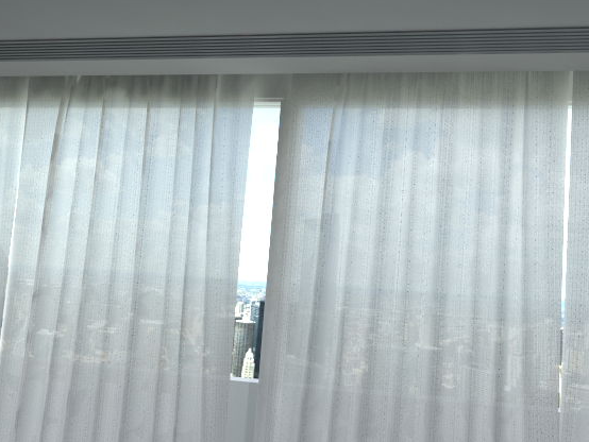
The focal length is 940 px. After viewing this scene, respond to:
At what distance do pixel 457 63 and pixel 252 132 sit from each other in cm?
100

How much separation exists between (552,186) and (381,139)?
70 centimetres

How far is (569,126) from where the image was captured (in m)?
3.72

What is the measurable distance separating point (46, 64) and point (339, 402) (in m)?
1.86

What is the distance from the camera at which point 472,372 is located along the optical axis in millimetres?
3488

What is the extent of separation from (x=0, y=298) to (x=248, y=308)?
114cm

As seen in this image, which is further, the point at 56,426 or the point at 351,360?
the point at 56,426

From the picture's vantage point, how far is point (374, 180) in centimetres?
376

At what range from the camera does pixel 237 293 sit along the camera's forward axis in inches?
157

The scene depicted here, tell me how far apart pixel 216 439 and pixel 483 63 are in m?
1.82

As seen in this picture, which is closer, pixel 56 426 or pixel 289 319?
pixel 289 319

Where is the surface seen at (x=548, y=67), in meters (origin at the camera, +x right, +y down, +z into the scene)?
(0.94, -0.57, 3.46)

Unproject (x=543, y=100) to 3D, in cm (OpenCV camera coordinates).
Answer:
(95, -46, 355)

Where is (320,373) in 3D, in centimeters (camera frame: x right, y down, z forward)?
(10, 59, 367)

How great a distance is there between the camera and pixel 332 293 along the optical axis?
372 cm

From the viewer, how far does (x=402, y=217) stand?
12.1 ft

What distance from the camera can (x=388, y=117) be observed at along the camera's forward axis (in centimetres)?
369

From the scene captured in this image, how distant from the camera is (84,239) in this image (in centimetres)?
417

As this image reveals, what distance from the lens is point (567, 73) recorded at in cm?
356

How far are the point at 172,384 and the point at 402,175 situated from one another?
1294 millimetres

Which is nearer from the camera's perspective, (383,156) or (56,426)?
(383,156)
